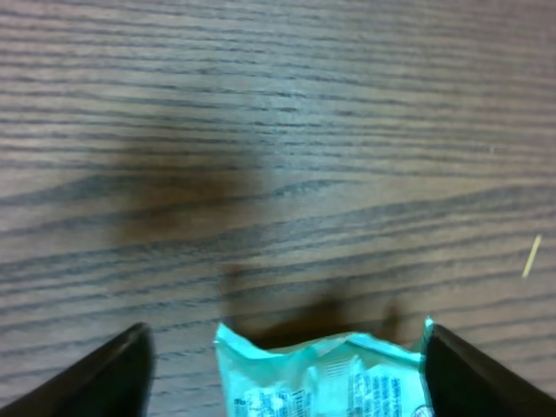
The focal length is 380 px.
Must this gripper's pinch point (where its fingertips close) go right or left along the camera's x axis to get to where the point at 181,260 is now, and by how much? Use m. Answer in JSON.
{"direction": "left", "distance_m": 0.037}

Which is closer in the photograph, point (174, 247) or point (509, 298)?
point (174, 247)

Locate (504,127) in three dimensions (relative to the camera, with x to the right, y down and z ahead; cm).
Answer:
(9.2, -3.3, 14.9)

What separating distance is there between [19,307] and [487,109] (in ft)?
0.618

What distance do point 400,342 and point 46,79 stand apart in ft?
0.529

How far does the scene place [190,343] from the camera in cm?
13.9

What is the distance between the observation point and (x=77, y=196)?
129mm

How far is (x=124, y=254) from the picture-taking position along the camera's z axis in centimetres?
13.3

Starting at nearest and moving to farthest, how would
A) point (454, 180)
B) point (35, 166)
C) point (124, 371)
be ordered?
point (124, 371) → point (35, 166) → point (454, 180)

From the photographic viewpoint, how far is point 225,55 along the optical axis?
13.2 cm

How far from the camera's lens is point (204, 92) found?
5.20 inches

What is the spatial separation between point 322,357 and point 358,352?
0.012 m

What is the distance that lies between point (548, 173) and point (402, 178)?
0.066 metres

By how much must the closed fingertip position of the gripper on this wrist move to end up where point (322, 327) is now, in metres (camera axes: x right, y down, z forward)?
(0.015, 0.012, 0.051)

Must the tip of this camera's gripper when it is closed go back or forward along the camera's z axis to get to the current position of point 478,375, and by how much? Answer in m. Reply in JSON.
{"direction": "back", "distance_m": 0.028}

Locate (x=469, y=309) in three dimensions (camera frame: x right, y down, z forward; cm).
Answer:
(8.0, 4.2, 15.4)

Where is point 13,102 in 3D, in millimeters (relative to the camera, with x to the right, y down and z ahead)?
(-87, -35, 124)

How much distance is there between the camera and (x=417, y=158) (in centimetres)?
14.5

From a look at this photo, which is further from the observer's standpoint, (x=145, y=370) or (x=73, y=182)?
(x=73, y=182)

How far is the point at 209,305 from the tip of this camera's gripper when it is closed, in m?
0.052

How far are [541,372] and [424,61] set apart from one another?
0.143 metres

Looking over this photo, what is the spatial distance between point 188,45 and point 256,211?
0.205 feet

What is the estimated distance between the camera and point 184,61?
0.130 meters

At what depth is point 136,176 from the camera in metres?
0.132

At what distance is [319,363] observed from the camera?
117 mm

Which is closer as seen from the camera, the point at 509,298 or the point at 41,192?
the point at 41,192

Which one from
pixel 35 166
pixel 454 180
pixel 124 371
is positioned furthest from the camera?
pixel 454 180
